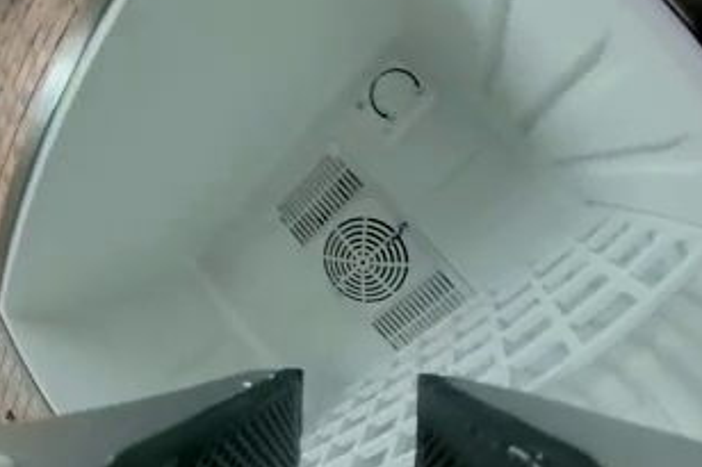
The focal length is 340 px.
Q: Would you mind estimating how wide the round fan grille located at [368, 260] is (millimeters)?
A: 77 mm or so.
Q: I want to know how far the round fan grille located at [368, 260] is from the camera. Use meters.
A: Maybe 0.313 m.
